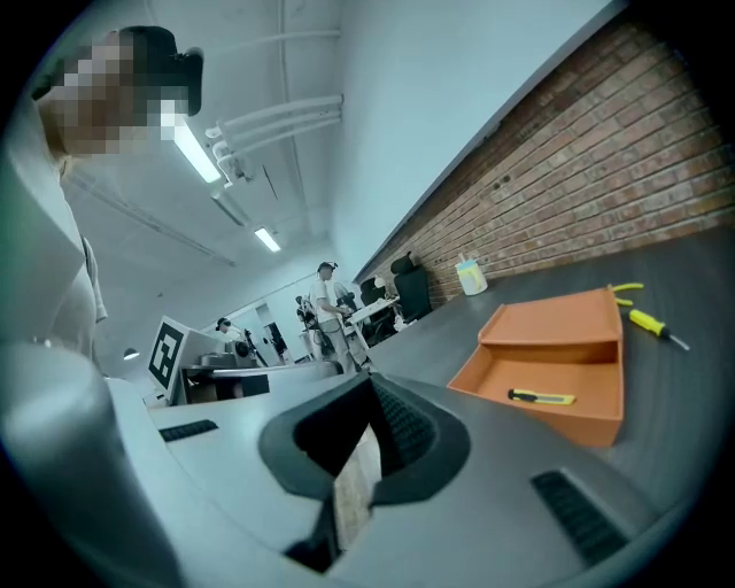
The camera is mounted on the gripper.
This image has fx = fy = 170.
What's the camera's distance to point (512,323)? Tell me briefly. Depth: 0.28m.
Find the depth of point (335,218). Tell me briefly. It's roughly 3.22m from the lens.
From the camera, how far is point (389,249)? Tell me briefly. Maybe 2.15m.
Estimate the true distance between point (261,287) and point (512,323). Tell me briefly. They're about 5.11m apart.
